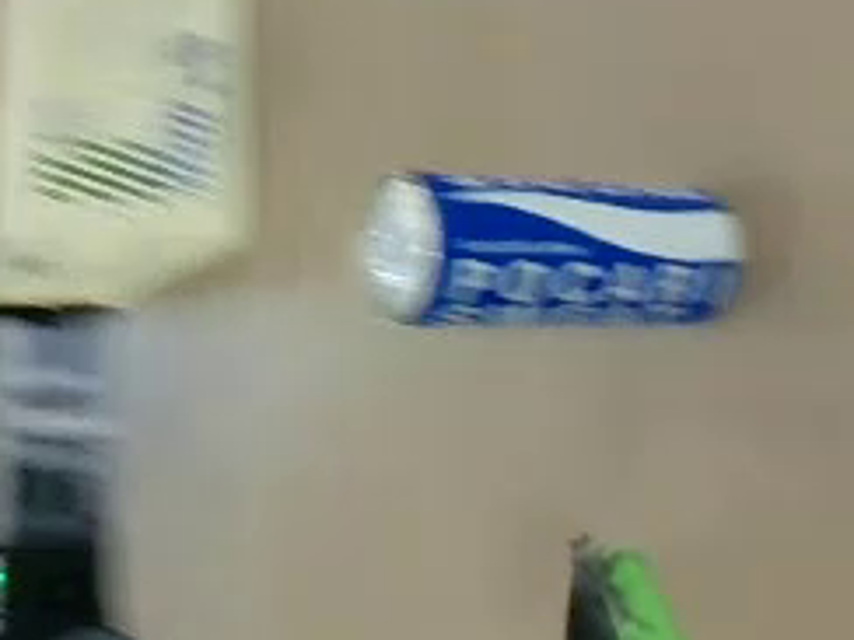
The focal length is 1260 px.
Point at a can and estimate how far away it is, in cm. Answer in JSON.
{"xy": [456, 250], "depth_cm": 40.7}
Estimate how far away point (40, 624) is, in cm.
268.1
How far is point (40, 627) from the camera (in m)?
2.684
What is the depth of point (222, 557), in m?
0.961
